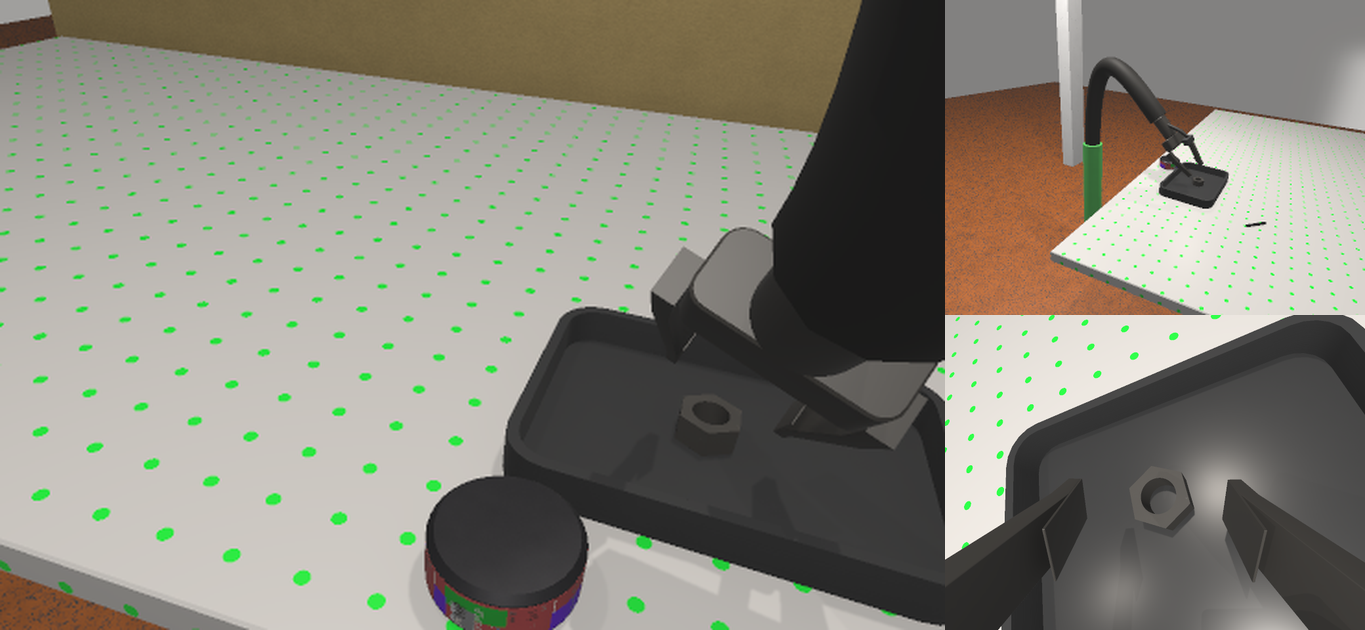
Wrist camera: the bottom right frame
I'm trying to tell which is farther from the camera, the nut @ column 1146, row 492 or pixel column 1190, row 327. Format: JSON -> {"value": "pixel column 1190, row 327"}
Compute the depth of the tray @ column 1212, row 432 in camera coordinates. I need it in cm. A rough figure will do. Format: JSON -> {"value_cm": 17}
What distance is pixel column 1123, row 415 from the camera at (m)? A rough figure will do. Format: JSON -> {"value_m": 0.20}
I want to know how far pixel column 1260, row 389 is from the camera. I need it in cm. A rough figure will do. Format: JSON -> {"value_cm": 17}
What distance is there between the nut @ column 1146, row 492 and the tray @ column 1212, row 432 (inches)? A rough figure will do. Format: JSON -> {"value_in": 3}
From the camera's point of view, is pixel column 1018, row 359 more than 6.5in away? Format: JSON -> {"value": true}
